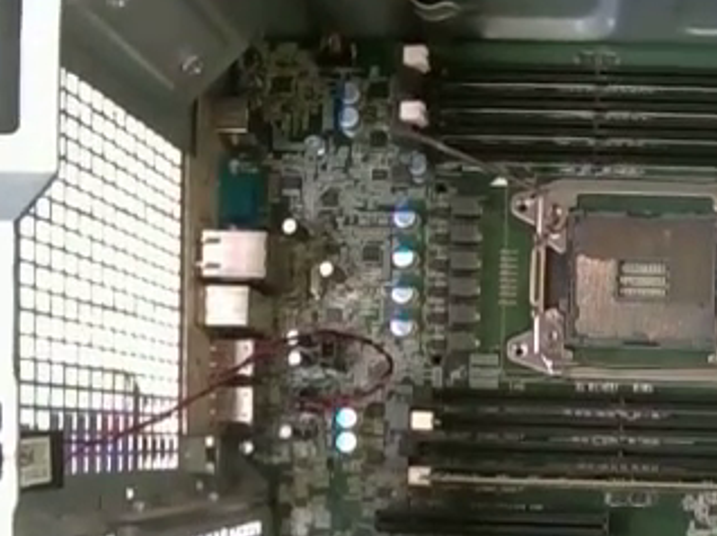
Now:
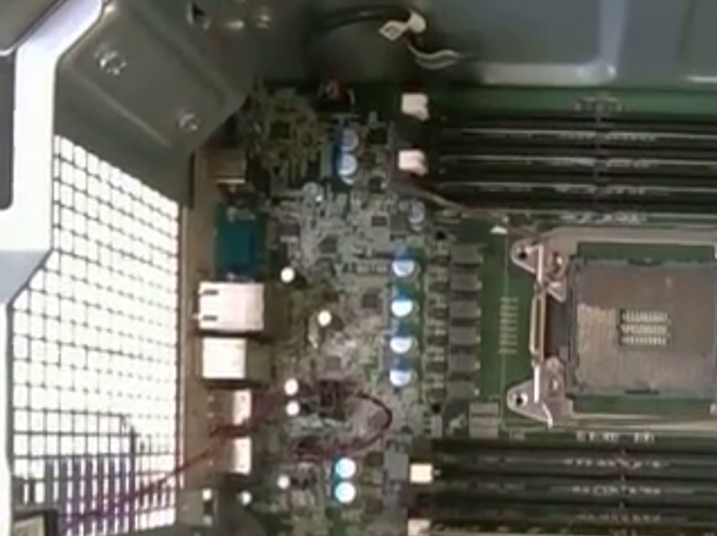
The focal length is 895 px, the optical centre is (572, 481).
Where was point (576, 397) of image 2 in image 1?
[575, 348]
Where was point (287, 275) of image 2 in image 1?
[289, 227]
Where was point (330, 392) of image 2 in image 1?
[331, 343]
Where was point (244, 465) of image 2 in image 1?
[246, 414]
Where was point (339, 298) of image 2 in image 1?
[340, 250]
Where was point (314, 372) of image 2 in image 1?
[316, 324]
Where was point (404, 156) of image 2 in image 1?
[406, 107]
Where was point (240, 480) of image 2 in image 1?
[242, 429]
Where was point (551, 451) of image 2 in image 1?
[550, 402]
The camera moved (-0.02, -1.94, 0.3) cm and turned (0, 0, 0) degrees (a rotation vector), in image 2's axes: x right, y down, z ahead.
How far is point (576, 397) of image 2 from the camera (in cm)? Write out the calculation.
In image 1: (575, 348)
Lens distortion: small
Without the rotation = (575, 348) rotated by (0, 0, 0) degrees = (575, 348)
Parallax in y = 348 - 397 = -49 px
Pixels from centre = 348 - 481 = -133 px
Depth = (focal length * move down - pixels from centre * move ahead) / parallax = (895 * (-1.94) - (-133) * 0.3) / (-49) = (-1736.3 - (-39.9)) / (-49) = -1696.4 / (-49) = 34.6 cm
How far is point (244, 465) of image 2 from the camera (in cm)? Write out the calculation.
In image 1: (246, 414)
Lens distortion: small
Without the rotation = (246, 414) rotated by (0, 0, 0) degrees = (246, 414)
Parallax in y = 414 - 465 = -51 px
Pixels from centre = 414 - 481 = -67 px
Depth = (focal length * move down - pixels from centre * move ahead) / parallax = (895 * (-1.94) - (-67) * 0.3) / (-51) = (-1736.3 - (-20.1)) / (-51) = -1716.2 / (-51) = 33.7 cm
